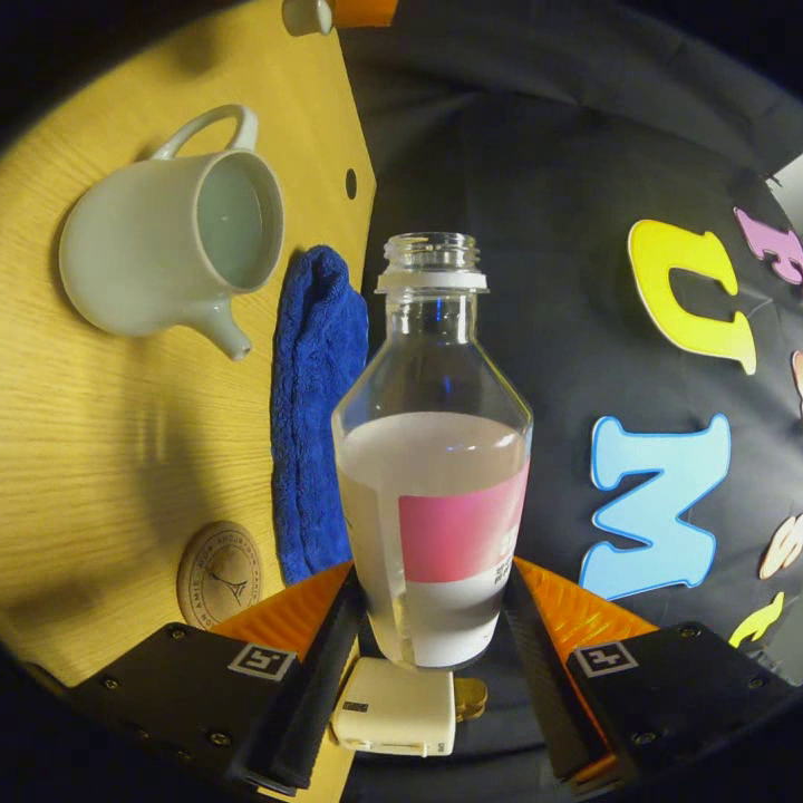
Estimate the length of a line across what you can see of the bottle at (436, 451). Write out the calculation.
Physical span ≈ 5.0 cm
Opposite edges: (336, 451), (529, 451)
Span in the image = 529 − 336 = 193 px
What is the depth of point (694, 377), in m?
0.48
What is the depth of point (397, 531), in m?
0.09
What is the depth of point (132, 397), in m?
0.12
